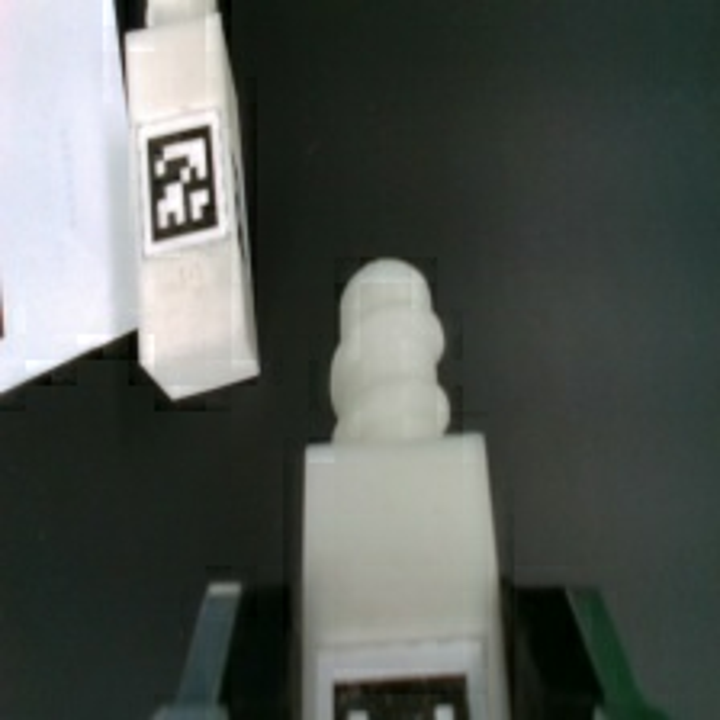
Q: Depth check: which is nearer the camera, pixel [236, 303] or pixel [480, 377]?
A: Pixel [236, 303].
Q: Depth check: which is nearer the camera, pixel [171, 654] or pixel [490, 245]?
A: Pixel [171, 654].
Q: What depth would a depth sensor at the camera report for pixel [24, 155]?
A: About 18.5 cm.
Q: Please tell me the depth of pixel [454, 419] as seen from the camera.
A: About 17.9 cm.
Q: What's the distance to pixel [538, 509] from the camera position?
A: About 17.5 cm.
